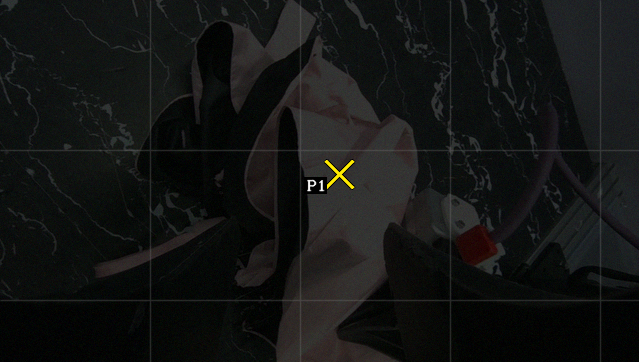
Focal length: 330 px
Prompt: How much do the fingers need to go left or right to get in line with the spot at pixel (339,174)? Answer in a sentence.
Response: It's 1.6 centimeters right.

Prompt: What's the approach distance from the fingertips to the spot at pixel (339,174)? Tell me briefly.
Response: Around 3.5 centimeters forward.

